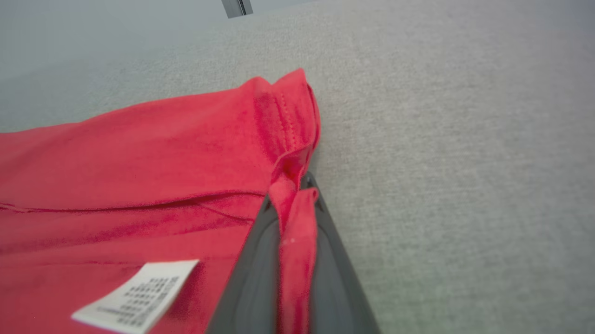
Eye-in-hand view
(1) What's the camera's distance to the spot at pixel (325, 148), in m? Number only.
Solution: 0.125
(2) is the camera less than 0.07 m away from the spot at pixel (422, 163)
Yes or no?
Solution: no
